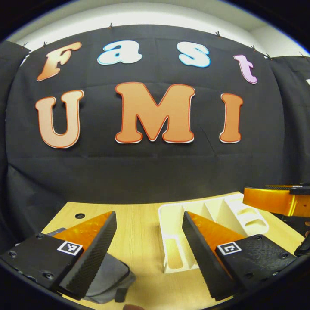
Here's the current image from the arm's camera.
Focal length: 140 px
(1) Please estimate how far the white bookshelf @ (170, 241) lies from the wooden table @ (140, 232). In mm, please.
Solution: 135 mm
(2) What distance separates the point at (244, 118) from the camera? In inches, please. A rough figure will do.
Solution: 25 in
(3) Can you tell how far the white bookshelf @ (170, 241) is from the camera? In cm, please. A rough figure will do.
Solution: 43 cm
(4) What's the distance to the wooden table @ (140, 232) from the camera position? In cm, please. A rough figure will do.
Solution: 49 cm
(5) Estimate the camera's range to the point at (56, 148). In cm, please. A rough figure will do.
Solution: 57 cm
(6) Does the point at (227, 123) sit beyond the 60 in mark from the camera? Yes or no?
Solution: no
